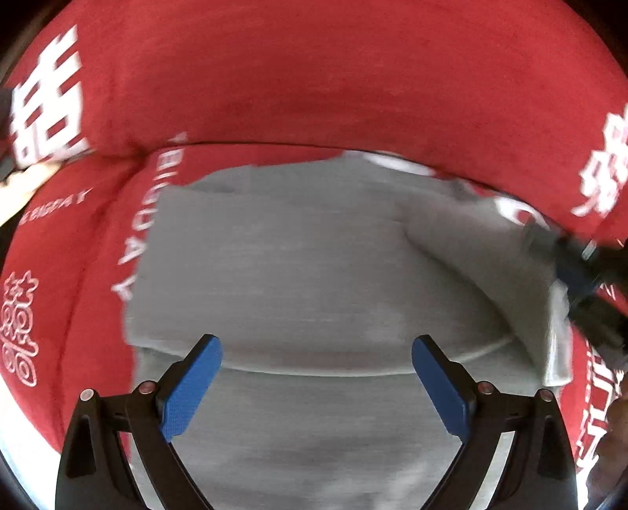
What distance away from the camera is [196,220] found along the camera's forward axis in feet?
0.63

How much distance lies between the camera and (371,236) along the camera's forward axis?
203 mm

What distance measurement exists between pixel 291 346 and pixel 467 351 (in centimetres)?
13.8

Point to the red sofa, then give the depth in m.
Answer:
(334, 78), 0.162 m

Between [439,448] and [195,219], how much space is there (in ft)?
0.92

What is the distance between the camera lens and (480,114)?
6.08 inches

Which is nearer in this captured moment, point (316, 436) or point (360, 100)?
point (316, 436)

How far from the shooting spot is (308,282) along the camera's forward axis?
0.18m

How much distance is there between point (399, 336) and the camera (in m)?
0.16

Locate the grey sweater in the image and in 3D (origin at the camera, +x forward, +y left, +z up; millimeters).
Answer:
[314, 275], at (182, -1, -15)

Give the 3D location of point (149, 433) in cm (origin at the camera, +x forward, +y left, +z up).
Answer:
(4.2, 4.7, -4.9)

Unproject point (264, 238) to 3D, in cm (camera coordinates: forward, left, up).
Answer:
(19.1, 3.9, 1.3)

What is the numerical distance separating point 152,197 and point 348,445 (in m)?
0.31

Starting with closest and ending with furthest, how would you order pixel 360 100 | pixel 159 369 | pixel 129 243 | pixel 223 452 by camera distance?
pixel 223 452 < pixel 159 369 < pixel 360 100 < pixel 129 243

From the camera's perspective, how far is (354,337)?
15.8 centimetres

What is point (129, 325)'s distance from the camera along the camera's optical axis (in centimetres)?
14.3

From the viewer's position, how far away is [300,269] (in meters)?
0.18

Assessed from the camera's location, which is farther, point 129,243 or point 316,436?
point 129,243

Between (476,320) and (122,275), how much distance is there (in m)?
0.33
